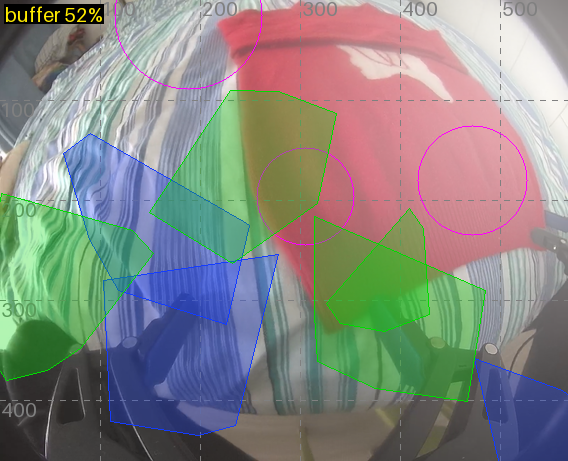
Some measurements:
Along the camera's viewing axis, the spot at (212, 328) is 10.1 cm out.
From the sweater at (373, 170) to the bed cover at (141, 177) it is 15.7 cm.
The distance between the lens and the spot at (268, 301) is 10.3 cm.
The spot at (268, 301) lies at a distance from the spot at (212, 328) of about 3.3 cm.
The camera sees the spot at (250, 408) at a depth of 9.0 cm.
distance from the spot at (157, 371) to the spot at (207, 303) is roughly 4.9 cm
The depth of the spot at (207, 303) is 10.5 cm.
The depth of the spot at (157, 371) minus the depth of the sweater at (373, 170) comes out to -6.0 cm.
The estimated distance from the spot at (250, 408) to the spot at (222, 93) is 23.0 cm.
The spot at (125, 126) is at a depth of 15.6 cm.
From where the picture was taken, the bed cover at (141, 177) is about 13.3 cm away.
